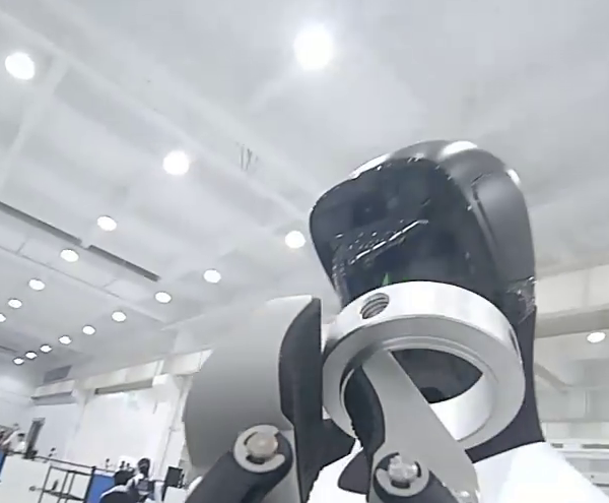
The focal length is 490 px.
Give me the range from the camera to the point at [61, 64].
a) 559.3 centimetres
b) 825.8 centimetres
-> a
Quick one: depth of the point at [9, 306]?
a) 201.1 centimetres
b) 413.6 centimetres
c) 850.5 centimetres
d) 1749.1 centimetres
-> c
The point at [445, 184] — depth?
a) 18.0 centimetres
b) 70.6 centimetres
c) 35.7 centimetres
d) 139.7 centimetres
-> c
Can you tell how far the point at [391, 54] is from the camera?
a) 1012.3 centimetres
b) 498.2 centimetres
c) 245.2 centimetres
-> b
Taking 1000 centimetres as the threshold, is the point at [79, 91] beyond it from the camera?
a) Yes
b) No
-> b
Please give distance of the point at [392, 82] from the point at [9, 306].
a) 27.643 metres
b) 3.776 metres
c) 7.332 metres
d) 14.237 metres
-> c
